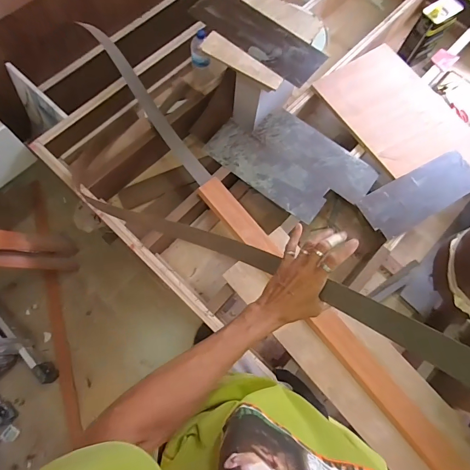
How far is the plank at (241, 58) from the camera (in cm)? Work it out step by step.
Opposite edges: (205, 39), (277, 88)
True size ≈ 27.7 cm
Apparent size = √((277 − 205)² + (88 − 39)²) = 87 px
Focal length ≈ 320 px
Distance from the camera = focal length × true size / apparent size = 320 × 27.7 / 87 = 101.9 cm
